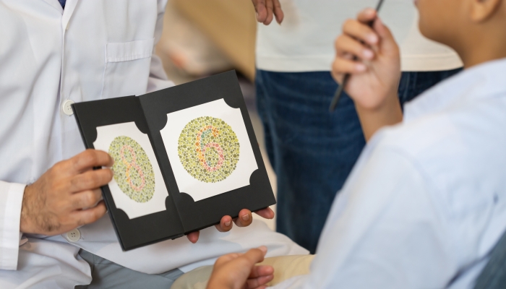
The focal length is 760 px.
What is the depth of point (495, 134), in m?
0.70
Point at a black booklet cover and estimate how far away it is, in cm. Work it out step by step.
Pixel: (176, 159)
Opposite edges: (87, 147), (260, 156)
Apparent span = sqrt((260 - 87)^2 + (156 - 147)^2) = 173 px
Actual span ≈ 21.0 cm
Depth = focal length * actual span / apparent span = 760 * 21.0 / 173 = 92.3 cm
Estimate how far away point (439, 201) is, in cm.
68.2
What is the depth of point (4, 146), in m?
0.91
